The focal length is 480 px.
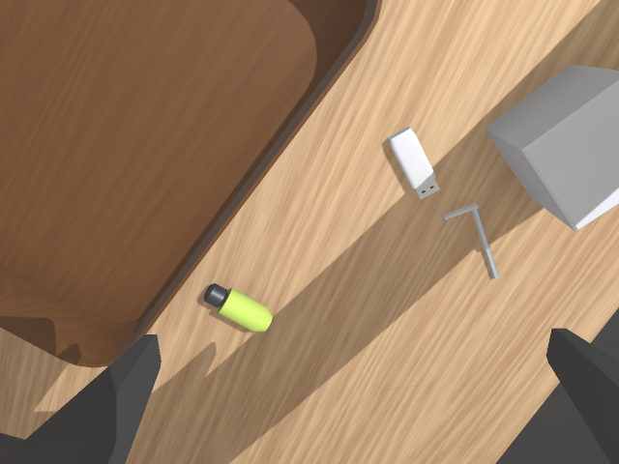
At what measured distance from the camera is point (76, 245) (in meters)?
0.329

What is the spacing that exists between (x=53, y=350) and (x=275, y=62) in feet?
0.756

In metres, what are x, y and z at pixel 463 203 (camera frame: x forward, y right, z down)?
(0.322, 0.104, -0.019)

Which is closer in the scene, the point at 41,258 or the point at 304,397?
the point at 41,258

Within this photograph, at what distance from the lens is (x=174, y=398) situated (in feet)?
1.270

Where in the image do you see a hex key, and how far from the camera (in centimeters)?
(480, 231), 32.5 centimeters

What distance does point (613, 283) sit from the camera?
34.7cm

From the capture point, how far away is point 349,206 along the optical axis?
32.2 cm

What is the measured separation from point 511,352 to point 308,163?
0.717 feet

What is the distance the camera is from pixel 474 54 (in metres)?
0.284

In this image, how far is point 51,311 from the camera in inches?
12.99

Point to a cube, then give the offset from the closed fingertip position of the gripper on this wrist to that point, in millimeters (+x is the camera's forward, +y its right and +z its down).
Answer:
[566, 143], offset (131, 122, -73)

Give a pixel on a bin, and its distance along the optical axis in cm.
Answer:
(143, 147), 30.3 cm

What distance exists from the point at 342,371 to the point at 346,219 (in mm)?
130

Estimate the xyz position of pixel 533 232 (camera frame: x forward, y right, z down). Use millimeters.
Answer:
(330, 156, 0)

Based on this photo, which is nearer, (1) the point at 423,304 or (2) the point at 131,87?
(2) the point at 131,87

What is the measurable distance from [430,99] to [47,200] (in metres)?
0.258

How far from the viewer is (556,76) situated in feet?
0.933

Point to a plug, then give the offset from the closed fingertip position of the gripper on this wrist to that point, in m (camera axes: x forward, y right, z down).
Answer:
[414, 162], offset (0.188, 0.056, -0.071)

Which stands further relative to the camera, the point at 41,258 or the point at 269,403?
the point at 269,403

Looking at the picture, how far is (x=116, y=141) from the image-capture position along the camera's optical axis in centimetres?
30.1
